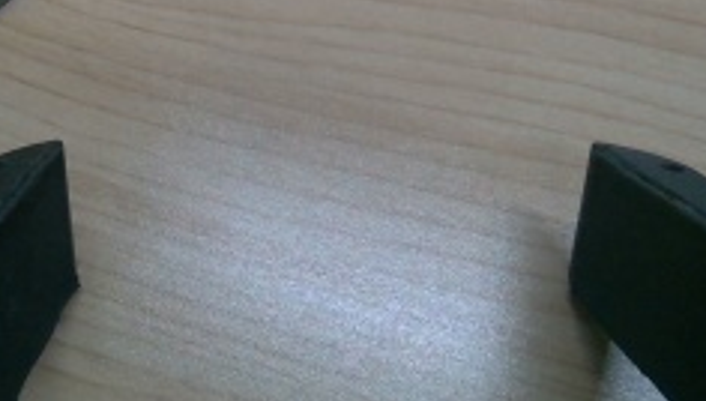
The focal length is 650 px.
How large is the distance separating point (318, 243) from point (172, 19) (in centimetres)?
5.3

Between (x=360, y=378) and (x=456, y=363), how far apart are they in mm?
14

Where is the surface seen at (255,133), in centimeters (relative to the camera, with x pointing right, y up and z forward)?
(-1.7, 1.2, 11.2)

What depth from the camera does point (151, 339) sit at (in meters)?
0.096

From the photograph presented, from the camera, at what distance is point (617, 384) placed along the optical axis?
0.336 ft

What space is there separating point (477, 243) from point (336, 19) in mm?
50

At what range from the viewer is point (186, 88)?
114mm

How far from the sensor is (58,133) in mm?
108

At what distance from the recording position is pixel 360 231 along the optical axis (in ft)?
0.351

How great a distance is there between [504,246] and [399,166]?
0.069 feet

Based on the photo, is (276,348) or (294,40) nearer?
(276,348)

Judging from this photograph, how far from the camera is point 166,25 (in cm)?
12.0

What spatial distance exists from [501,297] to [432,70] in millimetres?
43

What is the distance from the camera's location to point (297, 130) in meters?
0.113

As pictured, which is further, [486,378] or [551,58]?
[551,58]

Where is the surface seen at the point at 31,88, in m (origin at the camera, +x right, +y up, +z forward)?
(-0.059, 0.020, 0.111)

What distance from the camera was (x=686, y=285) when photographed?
7.5 cm

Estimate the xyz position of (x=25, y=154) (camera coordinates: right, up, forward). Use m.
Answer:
(-0.042, 0.006, 0.078)

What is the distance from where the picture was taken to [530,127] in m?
0.119
